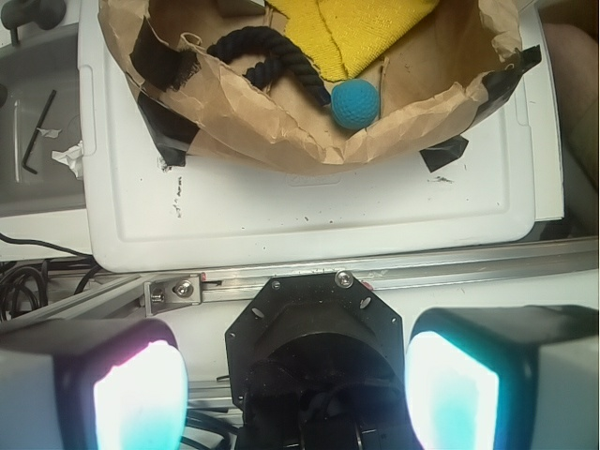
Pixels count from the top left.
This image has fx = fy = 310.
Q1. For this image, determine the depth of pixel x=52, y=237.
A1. The depth is 29.2 centimeters.

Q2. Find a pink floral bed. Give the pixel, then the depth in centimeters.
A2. I can't tell, because I don't see any pink floral bed.

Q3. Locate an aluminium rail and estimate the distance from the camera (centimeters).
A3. x=375, y=272, 28.4 centimeters

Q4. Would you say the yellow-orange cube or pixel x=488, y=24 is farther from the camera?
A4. I can't answer that: there isn't a yellow-orange cube in the photo.

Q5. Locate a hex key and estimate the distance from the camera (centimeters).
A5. x=37, y=131, 29.7 centimeters

